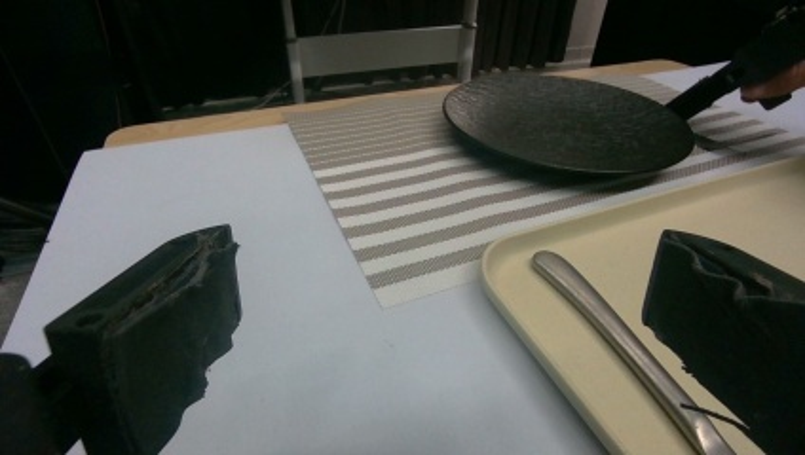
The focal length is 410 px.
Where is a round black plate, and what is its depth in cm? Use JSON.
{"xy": [566, 124], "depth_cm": 38.0}
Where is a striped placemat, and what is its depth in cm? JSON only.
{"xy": [426, 198], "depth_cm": 29.3}
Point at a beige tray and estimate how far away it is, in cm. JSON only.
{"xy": [741, 209], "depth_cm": 28.4}
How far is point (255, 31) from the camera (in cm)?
185.4
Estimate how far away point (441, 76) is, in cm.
229.5
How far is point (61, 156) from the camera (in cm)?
105.1
